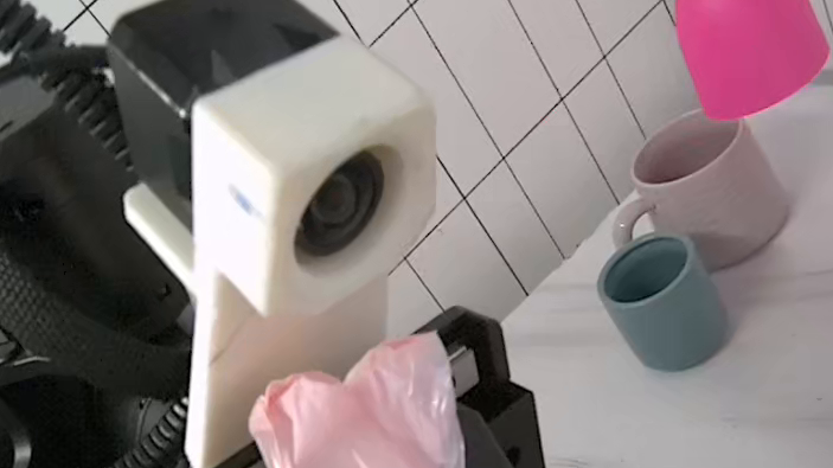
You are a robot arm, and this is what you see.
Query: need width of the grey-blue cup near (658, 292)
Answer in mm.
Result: ~71 mm
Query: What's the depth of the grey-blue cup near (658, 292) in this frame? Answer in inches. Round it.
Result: ~24 in
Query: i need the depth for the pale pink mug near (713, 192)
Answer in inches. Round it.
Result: ~24 in
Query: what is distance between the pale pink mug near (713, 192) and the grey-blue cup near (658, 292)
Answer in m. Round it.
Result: ~0.08 m
